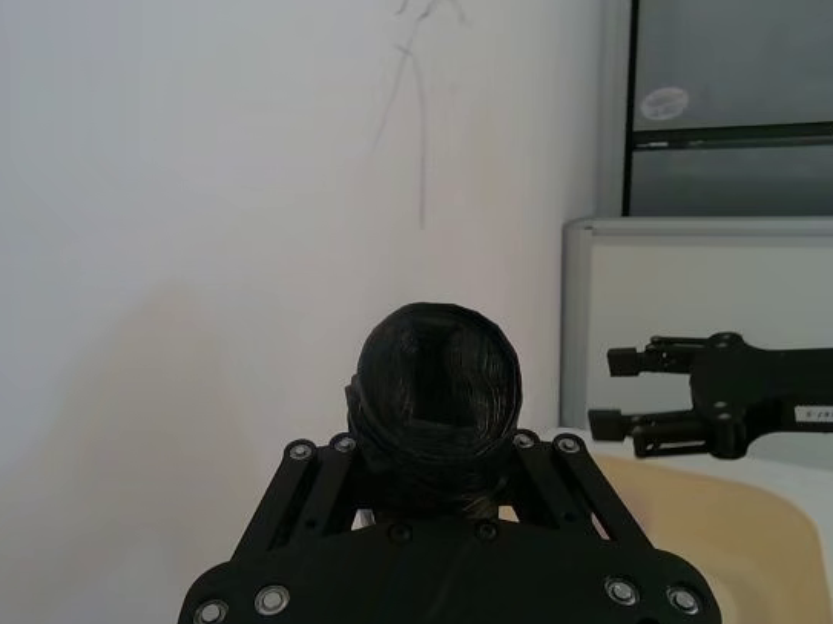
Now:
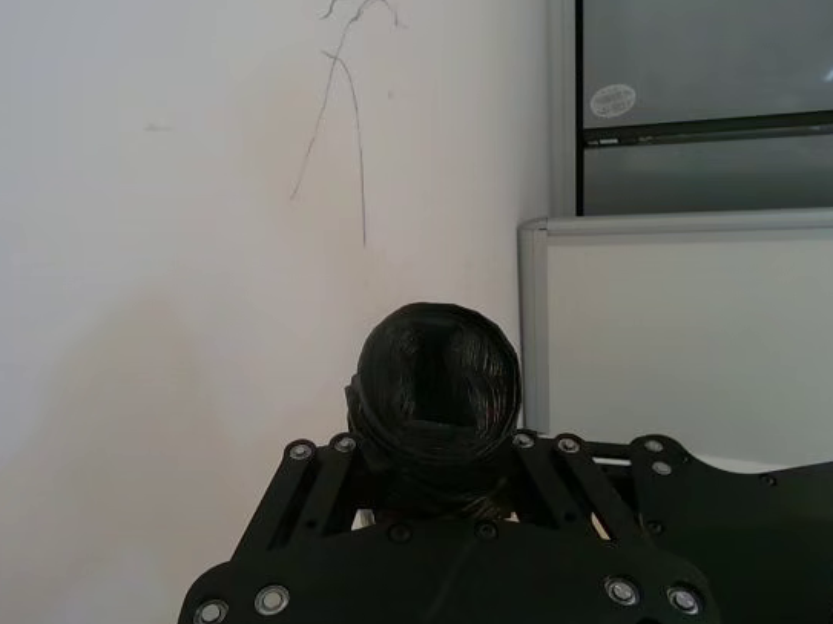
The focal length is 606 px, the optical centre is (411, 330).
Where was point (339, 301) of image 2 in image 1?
[397, 281]
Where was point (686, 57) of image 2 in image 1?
[742, 61]
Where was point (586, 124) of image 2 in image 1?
[636, 127]
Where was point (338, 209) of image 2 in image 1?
[400, 194]
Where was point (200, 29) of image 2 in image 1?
[294, 23]
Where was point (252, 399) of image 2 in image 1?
[317, 365]
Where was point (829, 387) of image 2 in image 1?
out of view
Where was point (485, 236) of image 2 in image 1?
[532, 232]
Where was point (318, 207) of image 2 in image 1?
[383, 192]
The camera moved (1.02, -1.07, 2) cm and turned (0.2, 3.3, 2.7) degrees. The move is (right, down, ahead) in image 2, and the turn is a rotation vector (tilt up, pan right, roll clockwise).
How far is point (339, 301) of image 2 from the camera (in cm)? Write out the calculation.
Match in image 1: (397, 281)
Lens distortion: small
With the camera's turn undone = (397, 281) rotated by (-0.2, -3.3, -2.7) degrees = (360, 285)
Parallax in x = 360 − 339 = 21 px
Pixels from centre = 360 − 411 = -51 px
Depth = (focal length × move right − pixels from centre × move ahead) / parallax = (606 × 1.02 − (-51) × 2) / 21 = (618.12 − (-102)) / 21 = 720.12 / 21 = 34.3 cm
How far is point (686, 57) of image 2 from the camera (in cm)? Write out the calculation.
Match in image 1: (742, 61)
Lens distortion: small
With the camera's turn undone = (742, 61) rotated by (-0.2, -3.3, -2.7) degrees = (685, 57)
Parallax in x = 685 − 686 = -1 px, too small to triangulate
Estimated depth ≈ 105.7 cm
